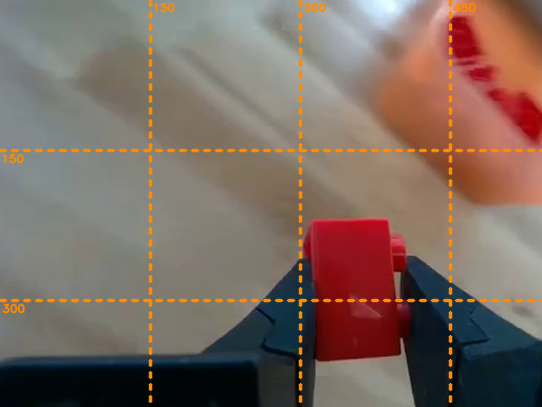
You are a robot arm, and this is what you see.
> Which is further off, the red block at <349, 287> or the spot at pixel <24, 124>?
The spot at pixel <24, 124>.
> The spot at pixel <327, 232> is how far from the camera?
~0.093 m.
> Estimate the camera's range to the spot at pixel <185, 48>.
~0.205 m.
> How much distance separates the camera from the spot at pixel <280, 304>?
~0.077 m.
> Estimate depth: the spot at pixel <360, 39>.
~0.245 m.
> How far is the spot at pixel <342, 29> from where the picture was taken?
~0.242 m.
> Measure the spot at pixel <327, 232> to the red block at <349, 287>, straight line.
~0.014 m.
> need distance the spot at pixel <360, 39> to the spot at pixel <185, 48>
~0.111 m.
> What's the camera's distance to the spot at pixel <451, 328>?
~0.064 m.
